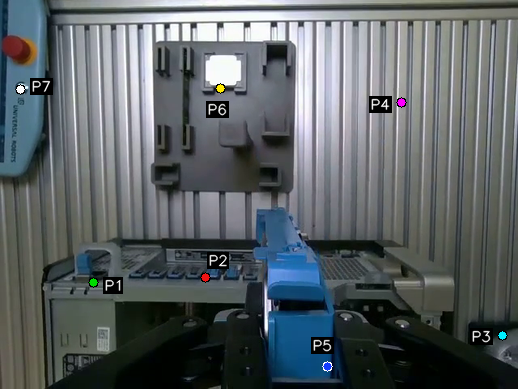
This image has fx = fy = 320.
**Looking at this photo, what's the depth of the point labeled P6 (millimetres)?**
Roughly 463 mm.

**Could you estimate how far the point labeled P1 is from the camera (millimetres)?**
Roughly 322 mm.

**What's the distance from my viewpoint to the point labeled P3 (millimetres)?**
Roughly 476 mm.

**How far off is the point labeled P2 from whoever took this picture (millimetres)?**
Roughly 336 mm.

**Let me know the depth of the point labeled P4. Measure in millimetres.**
Roughly 468 mm.

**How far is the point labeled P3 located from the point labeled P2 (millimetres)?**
Roughly 465 mm.

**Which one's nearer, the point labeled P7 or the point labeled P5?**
The point labeled P5.

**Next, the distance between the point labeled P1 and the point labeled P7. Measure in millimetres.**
Roughly 310 mm.

